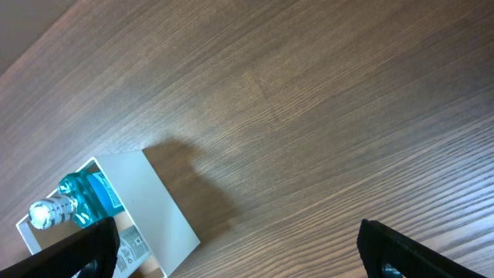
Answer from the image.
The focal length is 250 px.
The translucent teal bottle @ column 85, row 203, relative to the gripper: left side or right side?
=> left
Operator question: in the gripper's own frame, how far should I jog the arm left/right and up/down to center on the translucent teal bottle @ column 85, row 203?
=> left by 7.7 in, then down by 5.0 in
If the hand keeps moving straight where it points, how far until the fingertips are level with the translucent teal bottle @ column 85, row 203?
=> about 6.6 in
